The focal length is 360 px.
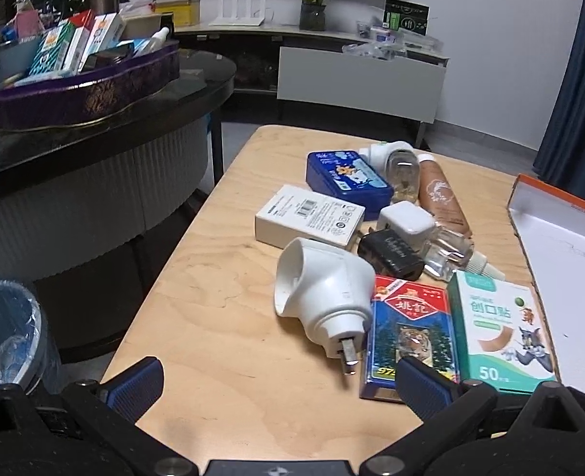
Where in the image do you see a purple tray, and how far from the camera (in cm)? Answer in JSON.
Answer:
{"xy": [79, 93], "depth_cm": 31.9}

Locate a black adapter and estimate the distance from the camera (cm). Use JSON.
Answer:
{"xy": [391, 252], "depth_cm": 26.7}

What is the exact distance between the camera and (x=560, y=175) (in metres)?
1.34

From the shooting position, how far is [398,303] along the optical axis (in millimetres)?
227

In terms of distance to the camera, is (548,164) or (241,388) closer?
(241,388)

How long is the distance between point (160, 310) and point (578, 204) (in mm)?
484

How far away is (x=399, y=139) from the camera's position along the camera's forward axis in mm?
1514

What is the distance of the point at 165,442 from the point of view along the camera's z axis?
158 mm

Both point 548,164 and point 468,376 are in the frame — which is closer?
point 468,376

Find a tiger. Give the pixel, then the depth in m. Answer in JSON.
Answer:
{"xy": [412, 334], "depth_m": 0.207}

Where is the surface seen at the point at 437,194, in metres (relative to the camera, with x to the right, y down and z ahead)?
(0.149, -0.047, 0.350)

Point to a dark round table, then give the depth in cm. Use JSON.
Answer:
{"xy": [55, 141], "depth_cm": 30.9}

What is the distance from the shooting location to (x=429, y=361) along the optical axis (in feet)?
0.63

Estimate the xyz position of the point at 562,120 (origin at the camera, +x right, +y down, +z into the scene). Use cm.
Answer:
(129.3, -60.9, 130.5)

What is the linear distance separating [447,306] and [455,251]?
0.06 metres

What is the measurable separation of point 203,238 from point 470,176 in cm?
36.7

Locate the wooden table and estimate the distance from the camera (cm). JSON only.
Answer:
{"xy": [205, 286], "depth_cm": 25.1}

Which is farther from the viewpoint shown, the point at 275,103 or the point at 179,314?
the point at 275,103

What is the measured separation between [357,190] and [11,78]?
55.2cm

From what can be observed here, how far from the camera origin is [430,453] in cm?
6.0

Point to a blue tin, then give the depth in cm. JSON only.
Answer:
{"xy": [347, 177], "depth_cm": 33.1}

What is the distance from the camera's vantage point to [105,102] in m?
0.34

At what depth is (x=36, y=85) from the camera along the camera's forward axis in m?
0.30
